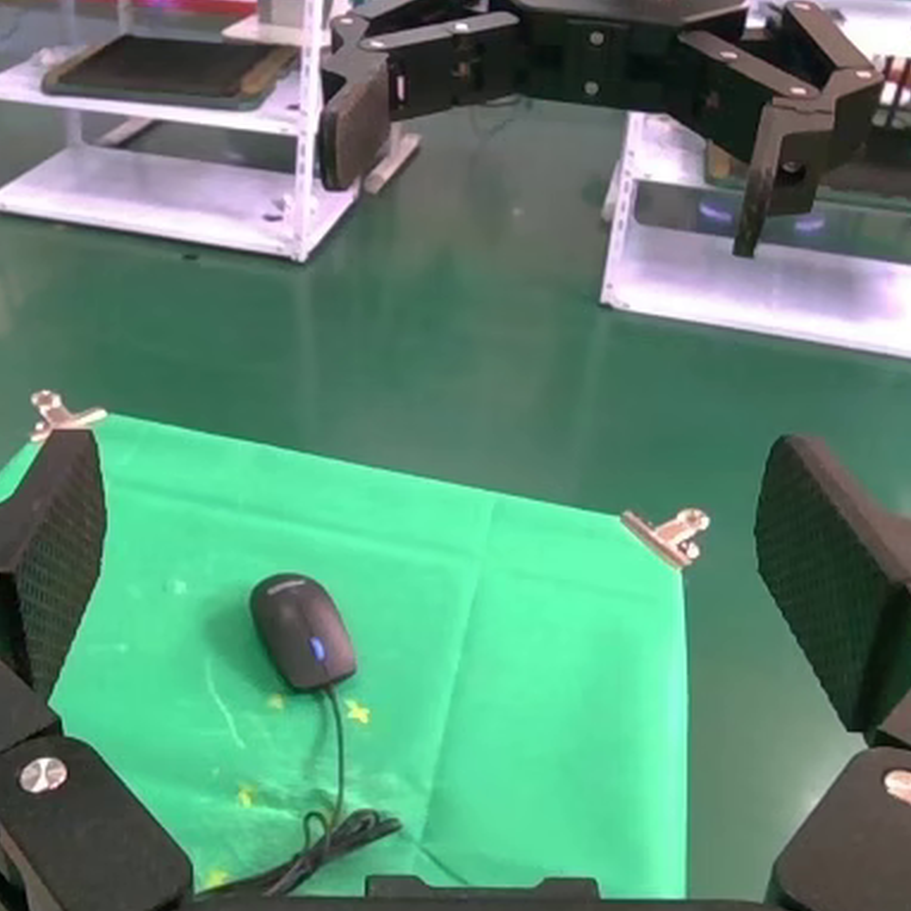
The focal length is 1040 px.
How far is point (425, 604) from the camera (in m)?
0.797
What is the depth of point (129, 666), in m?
0.727
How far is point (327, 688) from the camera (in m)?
0.722
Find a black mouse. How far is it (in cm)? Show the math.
Position in the image: (299, 621)
Opposite edges: (274, 574), (330, 685)
Apparent span = sqrt((330 - 274)**2 + (685 - 574)**2) = 124 px
Actual span ~ 9.2 cm
Depth = focal length * actual span / apparent span = 1040 * 9.2 / 124 = 77.2 cm
